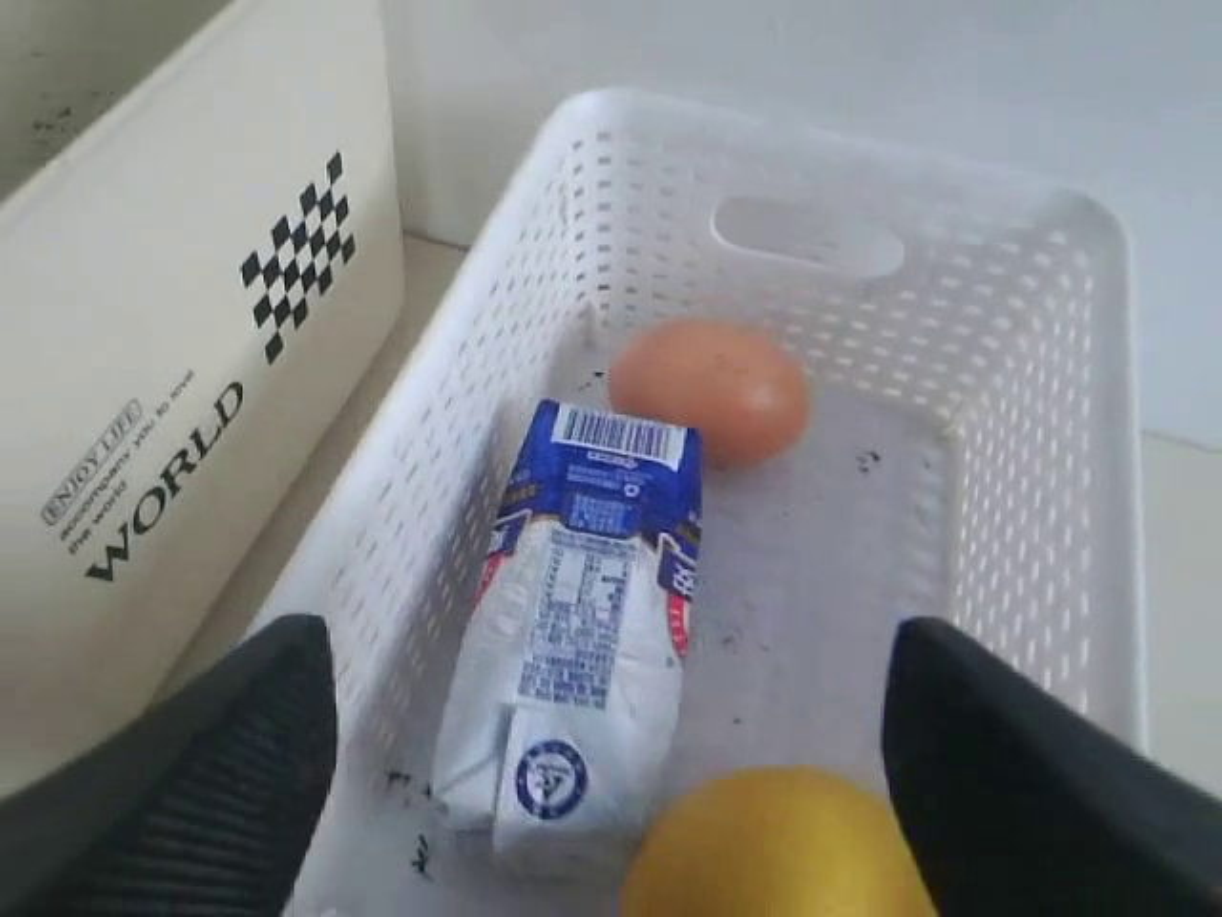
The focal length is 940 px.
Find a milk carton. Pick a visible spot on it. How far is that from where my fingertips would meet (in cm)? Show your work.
Where the fingertips would meet: pixel (619, 685), depth ≈ 12.0 cm
Milk carton: pixel (583, 619), depth ≈ 20.2 cm
Ahead = object depth - fingertip depth = 20.2 - 12.0 = 8.2 cm
Right of the fingertips ≈ -0.7 cm
Down from the fingertips ≈ 0.9 cm
Total distance = sqrt(ahead^2 + right^2 + down^2) = sqrt(8.2^2 + (-0.7)^2 + 0.9^2) = 8.3 cm
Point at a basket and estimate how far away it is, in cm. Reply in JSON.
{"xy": [1030, 344], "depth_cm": 25.5}
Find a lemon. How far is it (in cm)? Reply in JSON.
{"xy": [783, 851], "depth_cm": 17.5}
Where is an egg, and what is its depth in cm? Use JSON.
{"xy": [711, 390], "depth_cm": 26.8}
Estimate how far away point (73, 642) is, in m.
0.193
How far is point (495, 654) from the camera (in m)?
0.196
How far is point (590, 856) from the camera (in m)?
0.189
